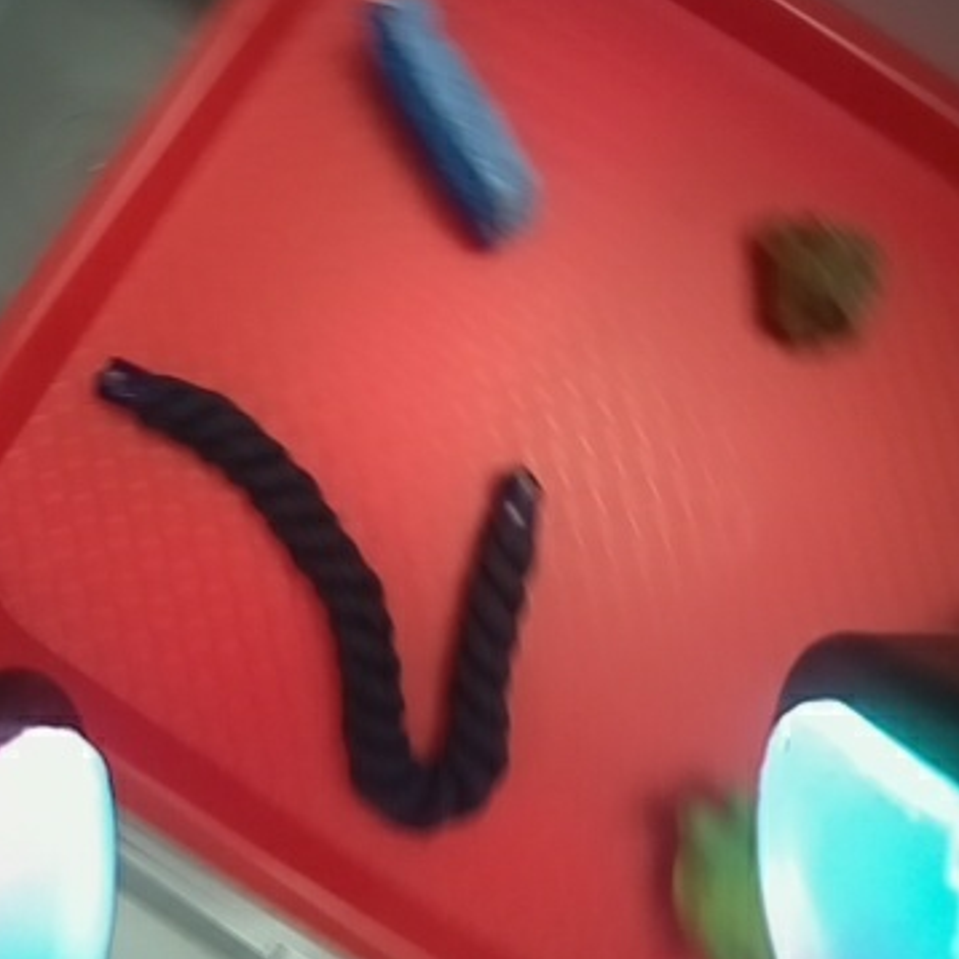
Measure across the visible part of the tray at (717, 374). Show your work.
True span ≈ 33.3 cm
Edges: (327, 936), (928, 72)
Apparent span = √((928 - 327)² + (936 - 72)²) = 1052 px
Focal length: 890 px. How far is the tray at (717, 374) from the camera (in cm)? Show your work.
Depth = focal length × true span / apparent span = 890 × 33.3 / 1052 = 28.2 cm
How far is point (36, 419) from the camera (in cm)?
27.2
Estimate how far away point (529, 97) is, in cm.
29.3
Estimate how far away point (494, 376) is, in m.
0.28
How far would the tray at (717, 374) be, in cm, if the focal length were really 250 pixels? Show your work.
Depth = focal length × true span / apparent span = 250 × 33.3 / 1052 = 7.9 cm
